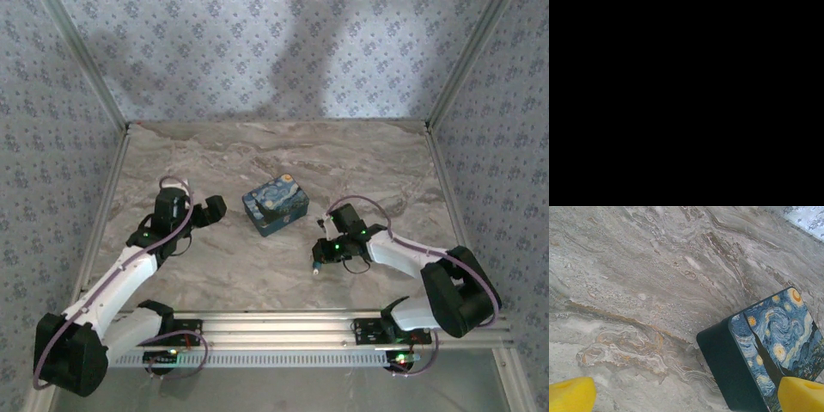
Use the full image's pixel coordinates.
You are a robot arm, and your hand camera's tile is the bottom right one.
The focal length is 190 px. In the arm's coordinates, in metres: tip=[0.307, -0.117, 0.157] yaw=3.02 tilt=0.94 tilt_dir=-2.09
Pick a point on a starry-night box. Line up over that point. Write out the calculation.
Starry-night box: at (767, 346)
Going straight down, the gripper lands at: (628, 391)
Error right in the image ≈ 0.148 m
Error up in the image ≈ 0.052 m
Image right, in the arm's axes = (cos(yaw), sin(yaw)) = (cos(3.02), sin(3.02)) = (-0.993, 0.121)
Image up, in the arm's axes = (-sin(yaw), cos(yaw)) = (-0.121, -0.993)
Move = error right × image right + error up × image up = 0.148 × (-0.993, 0.121) + 0.052 × (-0.121, -0.993) = (-0.153, -0.034) m
New position = tip + move = (0.307, -0.117) + (-0.153, -0.034) = (0.154, -0.151) m
Length of the move = √((-0.153)² + (-0.034)²) = 0.157 m
Already lined up (within 0.02 m)? 0.157 ≥ 0.02, so no
